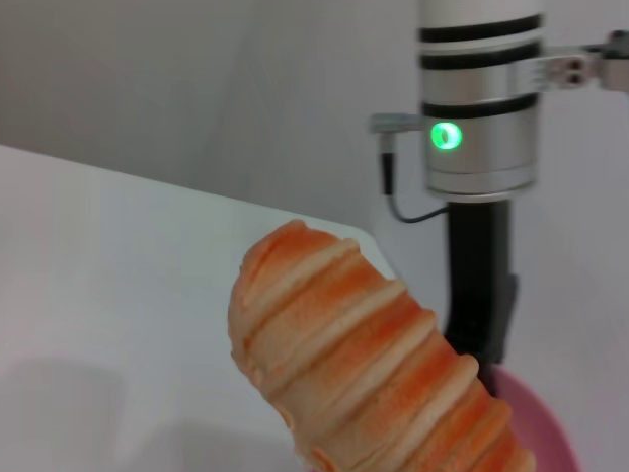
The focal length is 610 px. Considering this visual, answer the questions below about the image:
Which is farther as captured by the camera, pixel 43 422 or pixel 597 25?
pixel 597 25

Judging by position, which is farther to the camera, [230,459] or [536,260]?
[536,260]

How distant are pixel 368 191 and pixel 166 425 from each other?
53.9cm

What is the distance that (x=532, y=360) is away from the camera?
2.115 feet

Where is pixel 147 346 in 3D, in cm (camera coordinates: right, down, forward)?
(-14.5, 9.6, 53.4)

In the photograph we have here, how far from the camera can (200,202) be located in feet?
2.58

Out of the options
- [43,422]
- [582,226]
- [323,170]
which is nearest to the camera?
[43,422]

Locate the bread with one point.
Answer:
(372, 371)

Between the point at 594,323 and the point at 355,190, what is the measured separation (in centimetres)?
45.4

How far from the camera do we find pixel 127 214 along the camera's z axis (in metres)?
0.69

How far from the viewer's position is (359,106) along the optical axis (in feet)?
3.14

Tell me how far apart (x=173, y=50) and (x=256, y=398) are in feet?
2.85

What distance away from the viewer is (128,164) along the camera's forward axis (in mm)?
1342

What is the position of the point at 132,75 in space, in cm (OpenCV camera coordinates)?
(-36.2, -31.9, 123.0)

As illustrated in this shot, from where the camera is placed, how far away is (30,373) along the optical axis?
46.2cm

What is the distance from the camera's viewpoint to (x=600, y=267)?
0.59 meters

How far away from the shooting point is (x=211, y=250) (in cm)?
70.2

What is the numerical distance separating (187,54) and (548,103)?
78.0cm
